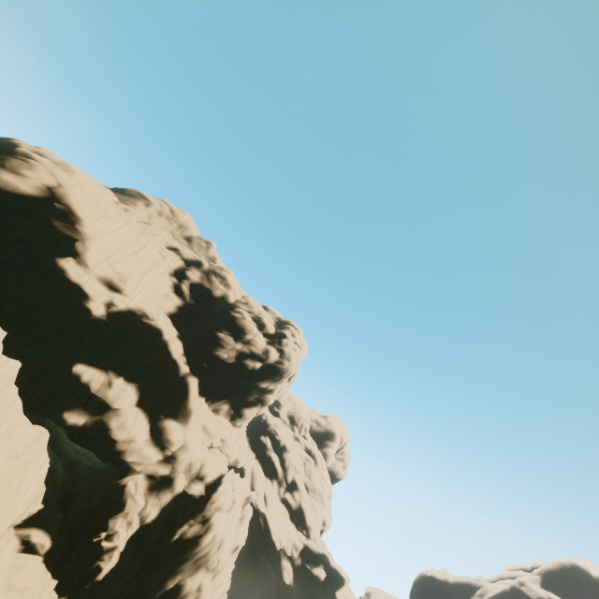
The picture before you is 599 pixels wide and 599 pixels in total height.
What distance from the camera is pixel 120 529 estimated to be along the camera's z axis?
1934 cm

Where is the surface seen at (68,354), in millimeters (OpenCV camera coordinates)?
(-17609, 4179, 22859)

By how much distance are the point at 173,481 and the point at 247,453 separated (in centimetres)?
1063

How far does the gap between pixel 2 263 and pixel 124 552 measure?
21.7 m

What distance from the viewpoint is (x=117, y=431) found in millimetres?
21969

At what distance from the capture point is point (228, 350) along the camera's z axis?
1261 inches

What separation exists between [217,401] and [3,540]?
17.2 m

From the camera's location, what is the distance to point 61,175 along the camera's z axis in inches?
976

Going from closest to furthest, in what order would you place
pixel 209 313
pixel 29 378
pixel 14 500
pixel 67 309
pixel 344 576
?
pixel 14 500, pixel 29 378, pixel 67 309, pixel 209 313, pixel 344 576

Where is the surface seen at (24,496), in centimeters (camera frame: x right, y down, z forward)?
(-1453, 1042, 1584)

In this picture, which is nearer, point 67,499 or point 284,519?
point 67,499

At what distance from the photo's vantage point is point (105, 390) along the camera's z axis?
75.5ft

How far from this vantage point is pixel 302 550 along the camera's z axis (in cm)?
4106

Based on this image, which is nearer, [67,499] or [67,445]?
[67,499]

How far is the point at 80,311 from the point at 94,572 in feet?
57.9

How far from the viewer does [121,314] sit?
26.6 meters

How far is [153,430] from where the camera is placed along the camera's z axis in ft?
80.0

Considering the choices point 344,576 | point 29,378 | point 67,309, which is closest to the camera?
point 29,378

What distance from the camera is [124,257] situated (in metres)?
28.3

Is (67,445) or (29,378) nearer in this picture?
(29,378)

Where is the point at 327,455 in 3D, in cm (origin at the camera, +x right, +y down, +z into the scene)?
(701, 3954, 7600)

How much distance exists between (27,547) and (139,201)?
1354 inches

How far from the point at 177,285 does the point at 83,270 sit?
11.4 metres
